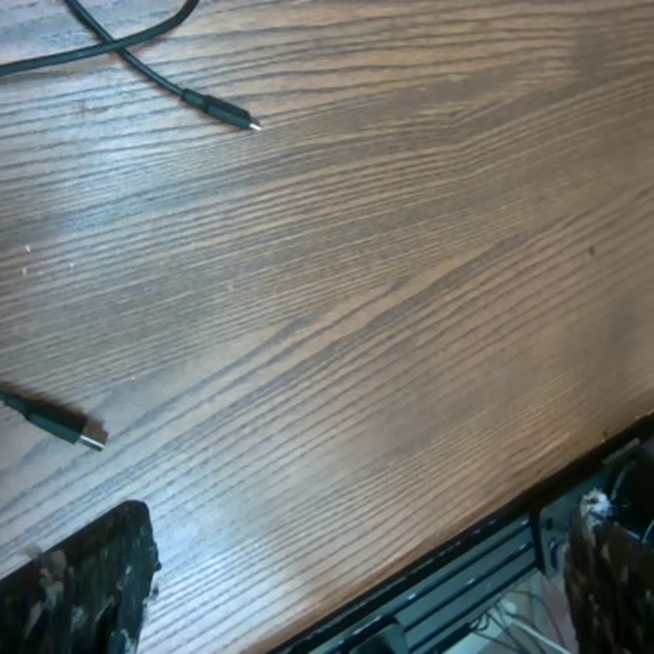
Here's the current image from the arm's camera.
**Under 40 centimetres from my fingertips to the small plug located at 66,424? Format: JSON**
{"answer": true}

